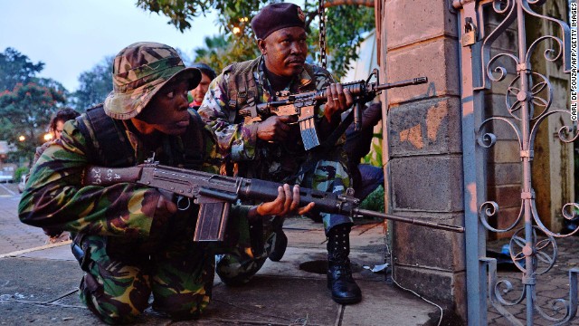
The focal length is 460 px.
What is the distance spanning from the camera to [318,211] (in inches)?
86.0

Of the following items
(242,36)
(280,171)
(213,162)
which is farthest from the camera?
(242,36)

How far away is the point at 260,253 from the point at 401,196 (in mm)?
836

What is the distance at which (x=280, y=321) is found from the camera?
6.86 feet

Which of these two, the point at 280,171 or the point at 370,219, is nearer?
the point at 280,171

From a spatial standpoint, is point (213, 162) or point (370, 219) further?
point (370, 219)

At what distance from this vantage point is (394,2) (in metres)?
2.51

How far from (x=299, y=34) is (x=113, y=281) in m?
1.85

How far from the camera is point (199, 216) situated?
82.7 inches

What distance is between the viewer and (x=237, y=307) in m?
2.29

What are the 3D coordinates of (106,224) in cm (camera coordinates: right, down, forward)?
(-80, 27, 200)

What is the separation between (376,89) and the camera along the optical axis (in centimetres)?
245

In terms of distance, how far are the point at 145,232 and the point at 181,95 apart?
667 millimetres

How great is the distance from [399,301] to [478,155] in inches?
33.0

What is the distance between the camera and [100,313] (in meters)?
2.10

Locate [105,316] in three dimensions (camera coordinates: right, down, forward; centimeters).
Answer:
(-84, 70, 208)

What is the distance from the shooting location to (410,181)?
97.0 inches

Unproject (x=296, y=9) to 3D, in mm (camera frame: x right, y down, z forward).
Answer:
(45, -1008, 3002)

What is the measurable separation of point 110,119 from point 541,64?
472 cm

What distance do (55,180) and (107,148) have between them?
0.87 feet

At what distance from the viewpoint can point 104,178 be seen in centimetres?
212

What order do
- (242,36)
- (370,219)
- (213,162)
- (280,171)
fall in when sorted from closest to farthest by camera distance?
(213,162), (280,171), (370,219), (242,36)

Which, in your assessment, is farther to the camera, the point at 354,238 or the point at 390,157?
the point at 354,238
